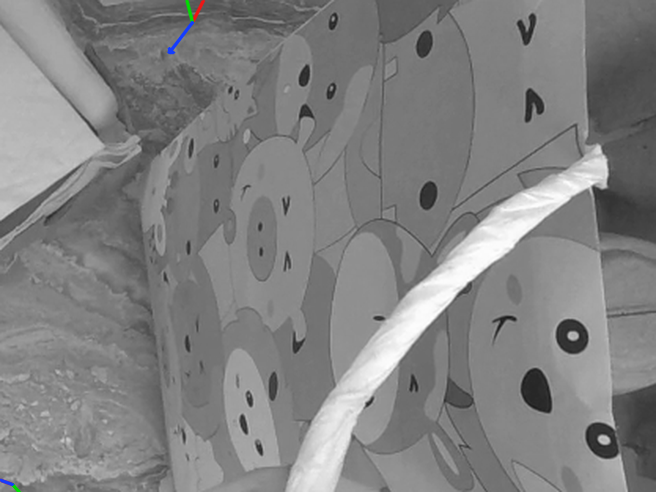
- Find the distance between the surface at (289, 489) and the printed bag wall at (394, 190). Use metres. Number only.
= 0.093
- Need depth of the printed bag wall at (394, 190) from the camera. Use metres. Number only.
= 0.150
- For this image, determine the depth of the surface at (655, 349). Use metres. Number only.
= 0.189
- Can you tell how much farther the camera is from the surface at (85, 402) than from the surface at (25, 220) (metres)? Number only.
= 0.054
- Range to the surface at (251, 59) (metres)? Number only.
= 0.399
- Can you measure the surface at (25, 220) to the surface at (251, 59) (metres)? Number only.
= 0.190
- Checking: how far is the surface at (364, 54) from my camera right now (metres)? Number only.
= 0.165
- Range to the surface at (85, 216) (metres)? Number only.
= 0.340
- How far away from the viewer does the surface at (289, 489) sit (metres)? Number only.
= 0.069
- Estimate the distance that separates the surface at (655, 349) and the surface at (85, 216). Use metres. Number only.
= 0.283
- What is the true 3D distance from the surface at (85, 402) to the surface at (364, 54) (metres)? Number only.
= 0.252
